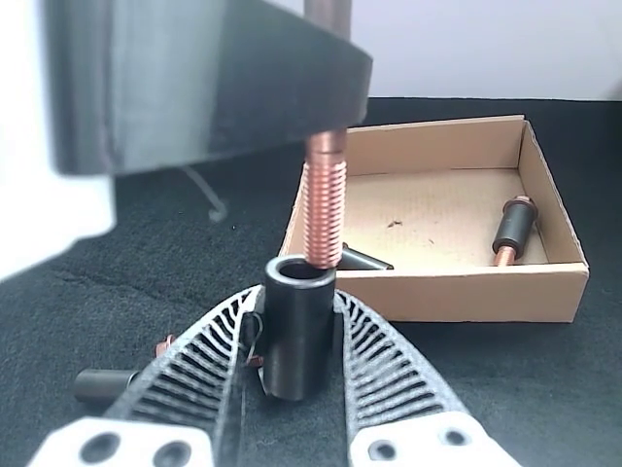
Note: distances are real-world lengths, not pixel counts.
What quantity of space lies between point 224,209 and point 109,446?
32.5cm

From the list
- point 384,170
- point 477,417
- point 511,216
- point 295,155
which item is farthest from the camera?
point 295,155

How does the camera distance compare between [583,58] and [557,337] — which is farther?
[583,58]

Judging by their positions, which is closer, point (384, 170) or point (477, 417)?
point (477, 417)

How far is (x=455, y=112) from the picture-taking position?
1.397ft

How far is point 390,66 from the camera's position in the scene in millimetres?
445

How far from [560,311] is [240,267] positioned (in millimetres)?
206

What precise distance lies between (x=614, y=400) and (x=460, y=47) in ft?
1.046

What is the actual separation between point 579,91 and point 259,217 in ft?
0.998

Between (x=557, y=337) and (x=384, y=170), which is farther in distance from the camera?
(x=384, y=170)

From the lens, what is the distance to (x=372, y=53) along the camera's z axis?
0.443 m

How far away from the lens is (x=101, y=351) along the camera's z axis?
11.36 inches

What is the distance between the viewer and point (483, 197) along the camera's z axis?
12.85 inches

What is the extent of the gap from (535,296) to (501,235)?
0.054 m

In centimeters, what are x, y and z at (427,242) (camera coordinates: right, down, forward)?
(8.3, 1.1, 30.4)

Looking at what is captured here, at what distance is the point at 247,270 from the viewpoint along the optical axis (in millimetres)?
323

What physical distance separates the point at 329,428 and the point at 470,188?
0.209 m

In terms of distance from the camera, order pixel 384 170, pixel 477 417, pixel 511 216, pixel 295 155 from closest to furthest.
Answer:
pixel 477 417 → pixel 511 216 → pixel 384 170 → pixel 295 155

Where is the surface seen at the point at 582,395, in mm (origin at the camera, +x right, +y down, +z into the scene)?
(130, 79, 209)

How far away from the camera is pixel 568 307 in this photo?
0.758 feet

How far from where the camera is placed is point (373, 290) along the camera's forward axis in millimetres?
242

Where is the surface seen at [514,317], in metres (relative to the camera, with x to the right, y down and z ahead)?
(0.114, 0.049, 0.242)

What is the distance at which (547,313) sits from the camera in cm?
23.7
